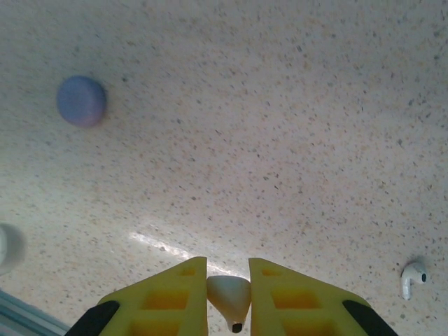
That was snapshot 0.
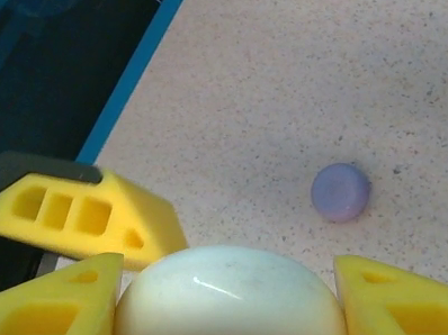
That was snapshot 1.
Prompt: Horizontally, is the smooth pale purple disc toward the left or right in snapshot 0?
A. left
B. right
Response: A. left

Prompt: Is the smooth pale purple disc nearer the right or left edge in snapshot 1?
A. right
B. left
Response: A. right

